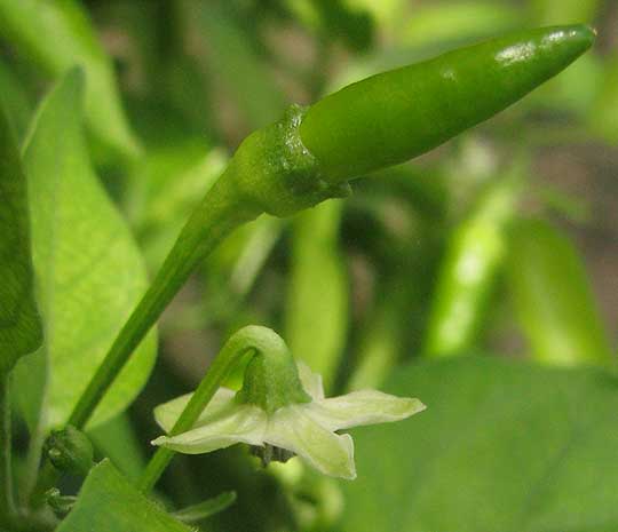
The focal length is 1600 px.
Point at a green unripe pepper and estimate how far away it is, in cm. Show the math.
Position in the image: (345, 153)
Opposite edges: (70, 419), (583, 25)
Size in the image = √((583 - 70)² + (419 - 25)²) = 647 px
Actual size ≈ 4.4 cm
Depth = focal length × actual size / size in the image = 1600 × 4.4 / 647 = 10.9 cm
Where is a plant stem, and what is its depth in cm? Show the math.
Position in the image: (167, 285)
Opposite edges: (71, 422), (234, 191)
Size in the image = √((234 - 71)² + (422 - 191)²) = 283 px
Actual size ≈ 2.1 cm
Depth = focal length × actual size / size in the image = 1600 × 2.1 / 283 = 11.9 cm
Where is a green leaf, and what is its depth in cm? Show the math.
Position in the image: (77, 269)
Opposite edges: (63, 80), (94, 423)
Size in the image = √((94 - 63)² + (423 - 80)²) = 344 px
Actual size ≈ 3.1 cm
Depth = focal length × actual size / size in the image = 1600 × 3.1 / 344 = 14.4 cm
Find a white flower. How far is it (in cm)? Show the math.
Position in the image: (287, 425)
Opposite edges: (161, 427), (422, 409)
Size in the image = √((422 - 161)² + (427 - 409)²) = 262 px
Actual size ≈ 1.9 cm
Depth = focal length × actual size / size in the image = 1600 × 1.9 / 262 = 11.6 cm
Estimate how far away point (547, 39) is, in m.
0.10
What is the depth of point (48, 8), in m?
0.19
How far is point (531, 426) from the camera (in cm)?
17.3
